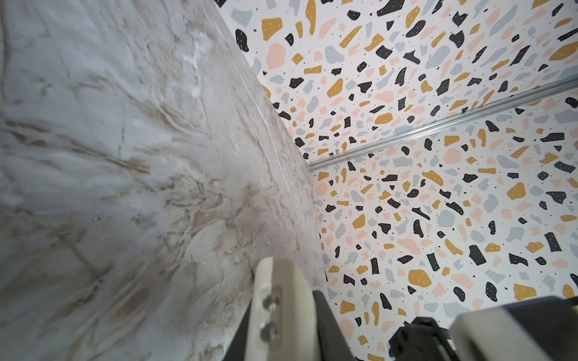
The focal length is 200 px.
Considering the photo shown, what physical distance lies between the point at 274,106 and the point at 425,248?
681 millimetres

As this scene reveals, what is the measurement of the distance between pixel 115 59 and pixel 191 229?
156 mm

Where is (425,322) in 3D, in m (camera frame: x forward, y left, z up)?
(0.166, -0.115, -0.102)

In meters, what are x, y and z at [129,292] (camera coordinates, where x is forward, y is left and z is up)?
(0.144, 0.110, -0.068)

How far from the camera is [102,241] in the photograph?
13.6cm

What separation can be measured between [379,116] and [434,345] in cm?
72.7

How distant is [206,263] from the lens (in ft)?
0.712

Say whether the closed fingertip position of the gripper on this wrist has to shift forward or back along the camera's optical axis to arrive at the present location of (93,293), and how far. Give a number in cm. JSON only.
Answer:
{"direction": "forward", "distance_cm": 3.1}

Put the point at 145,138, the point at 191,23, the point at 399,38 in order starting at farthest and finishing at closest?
1. the point at 399,38
2. the point at 191,23
3. the point at 145,138

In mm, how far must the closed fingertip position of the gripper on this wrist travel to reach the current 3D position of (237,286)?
182

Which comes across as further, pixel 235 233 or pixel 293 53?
pixel 293 53

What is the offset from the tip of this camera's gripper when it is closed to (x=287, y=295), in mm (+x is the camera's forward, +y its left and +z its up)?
(-31, -1, 20)

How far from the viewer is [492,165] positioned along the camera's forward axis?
0.708 m

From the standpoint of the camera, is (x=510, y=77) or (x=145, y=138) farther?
(x=510, y=77)

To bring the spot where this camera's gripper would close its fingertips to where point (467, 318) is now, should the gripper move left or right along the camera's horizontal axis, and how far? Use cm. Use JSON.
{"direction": "right", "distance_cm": 9.8}

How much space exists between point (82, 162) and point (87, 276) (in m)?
0.069

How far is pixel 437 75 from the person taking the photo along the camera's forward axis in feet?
2.026

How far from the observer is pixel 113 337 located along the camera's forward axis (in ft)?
0.424

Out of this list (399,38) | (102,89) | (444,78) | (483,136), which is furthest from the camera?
(483,136)

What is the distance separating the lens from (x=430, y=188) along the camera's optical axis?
2.469 ft

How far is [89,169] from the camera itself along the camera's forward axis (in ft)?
0.455

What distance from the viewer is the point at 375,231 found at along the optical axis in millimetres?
770

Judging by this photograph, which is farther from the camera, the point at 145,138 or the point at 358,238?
the point at 358,238

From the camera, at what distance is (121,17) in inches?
7.50

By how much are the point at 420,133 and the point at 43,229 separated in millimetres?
998

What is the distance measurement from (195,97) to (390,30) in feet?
1.671

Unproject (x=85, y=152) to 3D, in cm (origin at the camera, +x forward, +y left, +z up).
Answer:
(13.9, 13.7, 2.4)
